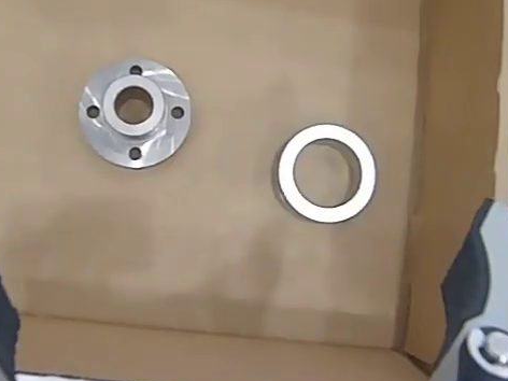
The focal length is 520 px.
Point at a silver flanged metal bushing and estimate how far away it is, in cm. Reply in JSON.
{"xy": [136, 106], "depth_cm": 26.6}
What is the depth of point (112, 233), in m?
0.261
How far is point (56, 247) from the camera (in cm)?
25.8
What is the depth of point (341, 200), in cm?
27.1
